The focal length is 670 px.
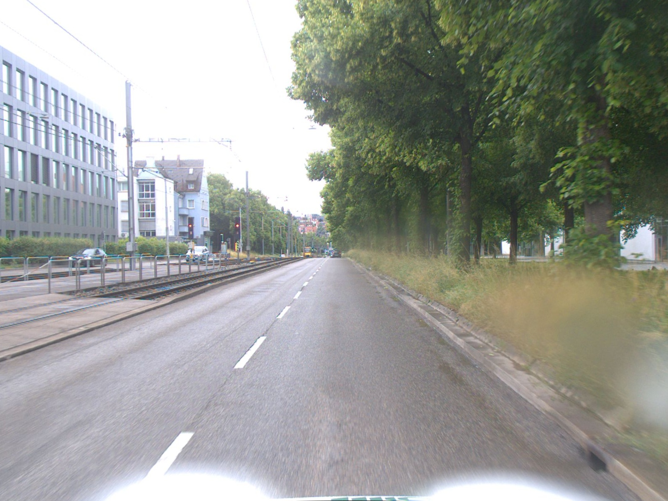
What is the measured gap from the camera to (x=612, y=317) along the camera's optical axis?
6125 millimetres

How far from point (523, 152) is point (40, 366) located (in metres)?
20.0

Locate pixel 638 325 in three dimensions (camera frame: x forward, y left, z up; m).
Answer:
(5.60, -2.56, -0.60)

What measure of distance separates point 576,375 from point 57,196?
71.0m

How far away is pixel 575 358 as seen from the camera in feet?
20.6

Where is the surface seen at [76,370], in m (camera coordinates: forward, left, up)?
(8.28, 3.13, -1.39)

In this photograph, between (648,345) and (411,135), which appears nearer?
(648,345)

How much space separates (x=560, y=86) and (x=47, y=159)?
67313 millimetres

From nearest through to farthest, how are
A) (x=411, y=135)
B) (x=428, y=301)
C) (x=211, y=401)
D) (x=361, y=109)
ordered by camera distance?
(x=211, y=401)
(x=428, y=301)
(x=411, y=135)
(x=361, y=109)

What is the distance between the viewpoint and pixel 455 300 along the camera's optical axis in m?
13.5

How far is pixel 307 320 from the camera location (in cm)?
1409

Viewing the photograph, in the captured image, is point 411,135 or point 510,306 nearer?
point 510,306

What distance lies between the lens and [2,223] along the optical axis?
58.4m

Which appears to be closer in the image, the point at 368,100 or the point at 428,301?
the point at 428,301

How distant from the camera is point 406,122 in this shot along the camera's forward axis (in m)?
19.0

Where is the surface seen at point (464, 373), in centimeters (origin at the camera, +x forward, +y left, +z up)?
(804, -156, -140)

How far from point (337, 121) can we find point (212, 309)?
5499 mm

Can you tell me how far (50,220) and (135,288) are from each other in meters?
47.0

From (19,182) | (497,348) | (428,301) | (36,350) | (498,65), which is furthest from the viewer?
(19,182)

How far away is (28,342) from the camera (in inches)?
407

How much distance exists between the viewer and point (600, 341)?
18.9 feet

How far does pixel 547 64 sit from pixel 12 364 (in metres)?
7.69

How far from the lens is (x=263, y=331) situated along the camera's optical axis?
12076mm
